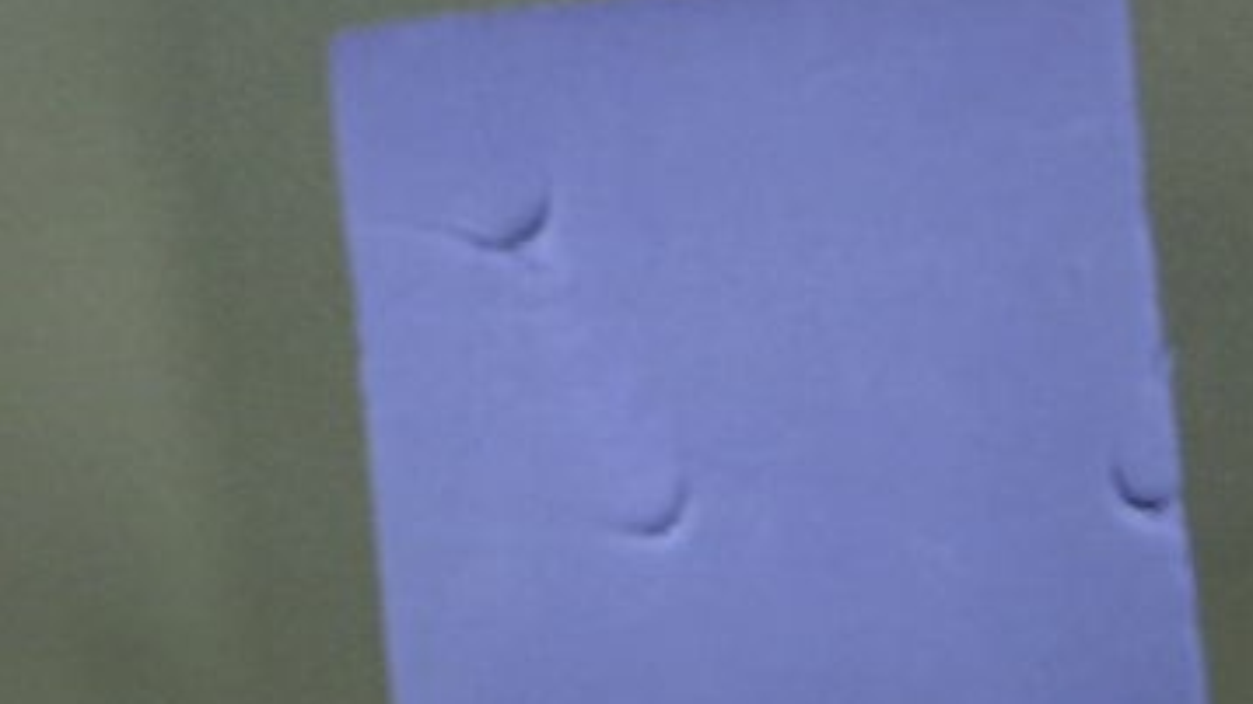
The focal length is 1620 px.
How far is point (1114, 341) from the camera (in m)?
0.120
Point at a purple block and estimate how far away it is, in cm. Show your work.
Position in the image: (768, 355)
Endpoints: (367, 420), (1164, 336)
Span in the image = sqrt((1164 - 367)**2 + (420 - 336)**2) = 801 px
Physical span ~ 6.0 cm
Depth = focal length * physical span / span in the image = 1620 * 6.0 / 801 = 12.1 cm
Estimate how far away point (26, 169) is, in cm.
18.8
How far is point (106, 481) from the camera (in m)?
0.187
